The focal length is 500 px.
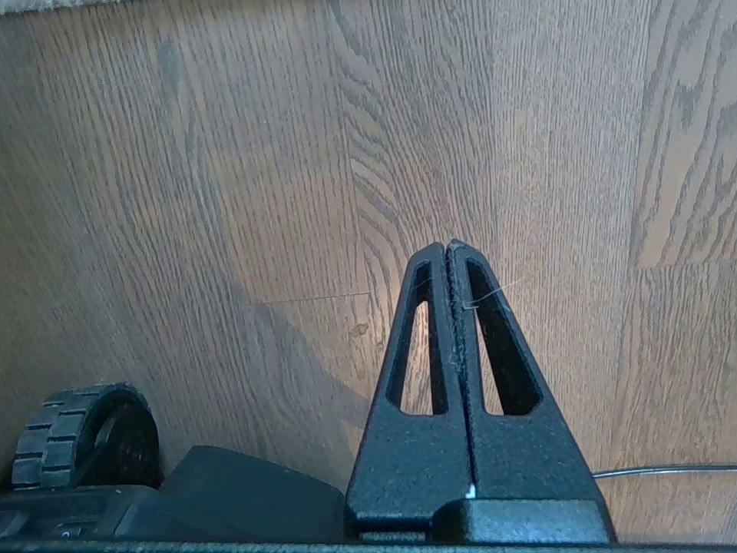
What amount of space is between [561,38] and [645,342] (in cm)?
30.3

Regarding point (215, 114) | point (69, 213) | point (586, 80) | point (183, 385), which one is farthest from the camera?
point (183, 385)

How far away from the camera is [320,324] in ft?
1.644

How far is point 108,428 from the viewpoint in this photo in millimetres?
475

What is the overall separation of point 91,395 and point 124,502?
0.145m

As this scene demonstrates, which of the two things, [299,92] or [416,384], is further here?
[416,384]

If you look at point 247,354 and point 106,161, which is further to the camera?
point 247,354

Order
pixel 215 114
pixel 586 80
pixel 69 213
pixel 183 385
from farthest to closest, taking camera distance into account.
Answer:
1. pixel 183 385
2. pixel 69 213
3. pixel 215 114
4. pixel 586 80

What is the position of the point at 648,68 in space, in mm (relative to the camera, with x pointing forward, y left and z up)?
(384, -227, 169)

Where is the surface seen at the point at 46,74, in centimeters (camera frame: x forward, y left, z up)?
(42.5, 26.3, 16.6)

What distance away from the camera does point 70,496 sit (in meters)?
0.390

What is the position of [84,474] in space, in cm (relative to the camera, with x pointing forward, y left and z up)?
(44.5, 24.6, -17.2)

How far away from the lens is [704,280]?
1.476 feet

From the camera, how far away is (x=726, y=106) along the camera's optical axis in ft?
1.282

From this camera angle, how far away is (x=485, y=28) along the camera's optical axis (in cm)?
38.3

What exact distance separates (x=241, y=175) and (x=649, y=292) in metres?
0.398

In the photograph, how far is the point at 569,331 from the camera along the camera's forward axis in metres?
0.480

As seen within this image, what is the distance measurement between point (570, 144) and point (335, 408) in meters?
0.356

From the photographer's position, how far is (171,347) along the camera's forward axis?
0.526 m

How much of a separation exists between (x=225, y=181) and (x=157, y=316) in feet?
0.530

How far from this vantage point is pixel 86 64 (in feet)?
1.378

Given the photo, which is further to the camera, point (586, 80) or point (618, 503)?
point (618, 503)

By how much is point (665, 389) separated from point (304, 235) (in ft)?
1.336
